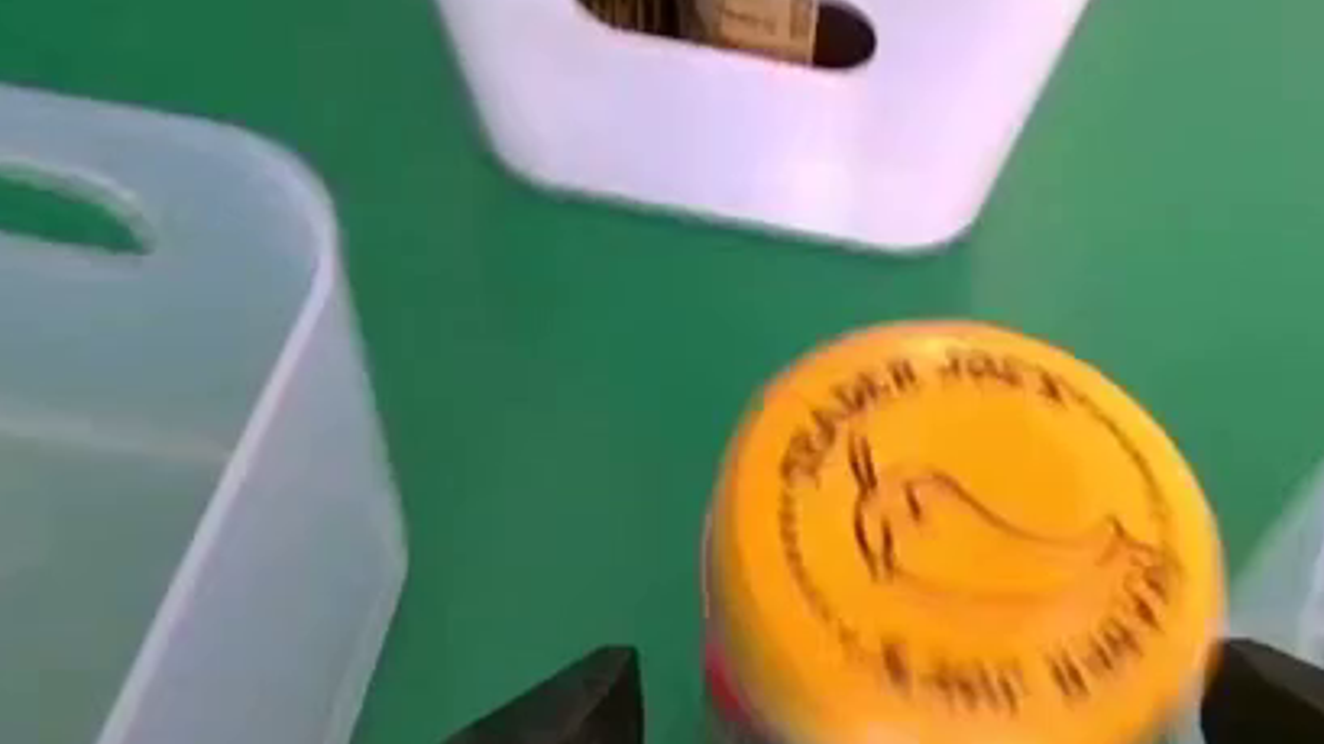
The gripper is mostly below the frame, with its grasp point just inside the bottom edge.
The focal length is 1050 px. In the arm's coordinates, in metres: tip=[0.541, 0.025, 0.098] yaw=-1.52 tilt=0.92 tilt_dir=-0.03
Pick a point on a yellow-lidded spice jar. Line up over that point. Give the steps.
Yellow-lidded spice jar: pixel (963, 606)
Going straight down, the gripper lands at: (913, 703)
Gap right in the picture ≈ 0.001 m
Gap up in the picture ≈ 0.001 m
Picture right, in the arm's axes = (cos(yaw), sin(yaw)) = (cos(-1.52), sin(-1.52)) = (0.051, -0.999)
Picture up, in the arm's axes = (-sin(yaw), cos(yaw)) = (0.999, 0.051)
Move = gap right · picture right + gap up · picture up = 0.001 · (0.051, -0.999) + 0.001 · (0.999, 0.051) = (0.001, -0.001) m
Target = tip + move = (0.541, 0.025) + (0.001, -0.001) = (0.542, 0.024) m
Length of the move = √(0.001² + (-0.001)²) = 0.001 m
Lined up to begin with (within 0.02 m)? 0.001 < 0.02, so yes
